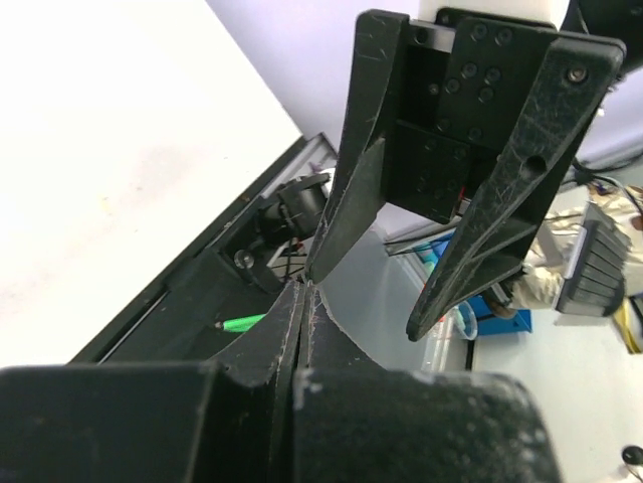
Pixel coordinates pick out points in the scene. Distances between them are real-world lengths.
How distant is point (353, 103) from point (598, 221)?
0.568m

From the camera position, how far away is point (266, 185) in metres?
0.672

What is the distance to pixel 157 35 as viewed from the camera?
595 mm

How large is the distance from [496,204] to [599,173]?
2.049 ft

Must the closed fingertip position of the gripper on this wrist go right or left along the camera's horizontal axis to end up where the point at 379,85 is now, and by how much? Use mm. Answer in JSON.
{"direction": "right", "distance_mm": 31}

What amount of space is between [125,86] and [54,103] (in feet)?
0.330

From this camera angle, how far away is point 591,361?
85.34 inches

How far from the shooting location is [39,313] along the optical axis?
381 millimetres

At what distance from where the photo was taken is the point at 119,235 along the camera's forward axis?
0.461 m

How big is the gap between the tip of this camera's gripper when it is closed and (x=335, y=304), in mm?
569

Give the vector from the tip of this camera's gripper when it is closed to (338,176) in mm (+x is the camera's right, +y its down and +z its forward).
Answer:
(13, -48, 30)

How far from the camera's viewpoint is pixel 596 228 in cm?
57.7

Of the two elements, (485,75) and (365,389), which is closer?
(365,389)

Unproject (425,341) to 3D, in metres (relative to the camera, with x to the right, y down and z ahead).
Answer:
(0.242, 0.217, 0.899)

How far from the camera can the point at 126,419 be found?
0.031m

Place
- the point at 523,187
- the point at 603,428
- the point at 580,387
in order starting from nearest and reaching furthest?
the point at 523,187, the point at 603,428, the point at 580,387

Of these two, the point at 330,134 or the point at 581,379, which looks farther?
the point at 581,379

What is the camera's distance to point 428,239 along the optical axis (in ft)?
2.779

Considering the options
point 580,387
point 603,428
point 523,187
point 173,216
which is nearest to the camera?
point 523,187

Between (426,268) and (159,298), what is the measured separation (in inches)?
28.04

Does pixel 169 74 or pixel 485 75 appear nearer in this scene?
pixel 485 75

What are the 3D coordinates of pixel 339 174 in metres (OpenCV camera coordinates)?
(0.009, -0.032, 0.179)

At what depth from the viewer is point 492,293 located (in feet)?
4.870

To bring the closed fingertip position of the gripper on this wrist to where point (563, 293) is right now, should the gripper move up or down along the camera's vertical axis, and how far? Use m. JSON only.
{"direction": "down", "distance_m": 0.052}

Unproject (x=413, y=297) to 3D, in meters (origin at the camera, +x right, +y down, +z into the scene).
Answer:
(0.219, 0.119, 0.922)

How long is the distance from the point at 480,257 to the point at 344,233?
63mm

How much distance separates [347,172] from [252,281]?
0.422 meters
